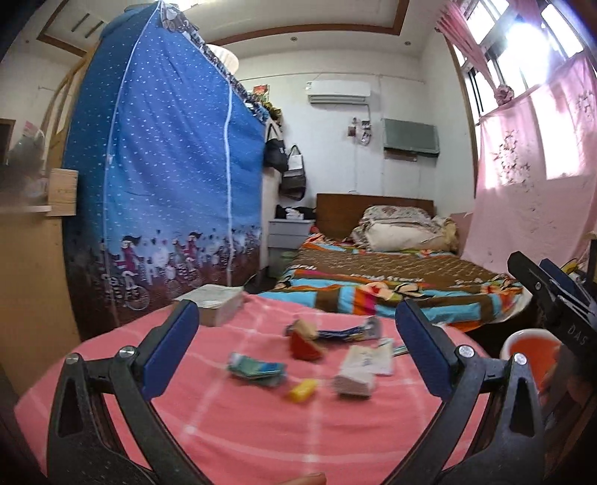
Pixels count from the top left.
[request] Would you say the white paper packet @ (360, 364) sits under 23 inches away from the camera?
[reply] Yes.
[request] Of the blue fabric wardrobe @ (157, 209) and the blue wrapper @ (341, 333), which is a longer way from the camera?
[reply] The blue fabric wardrobe is farther.
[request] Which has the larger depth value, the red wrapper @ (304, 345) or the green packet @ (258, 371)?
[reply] The red wrapper is the farther one.
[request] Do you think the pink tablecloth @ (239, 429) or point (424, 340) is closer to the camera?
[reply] That would be point (424, 340).
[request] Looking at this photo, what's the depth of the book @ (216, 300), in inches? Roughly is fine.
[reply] Maybe 15 inches.
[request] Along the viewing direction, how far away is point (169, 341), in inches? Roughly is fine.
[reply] Maybe 3 inches.
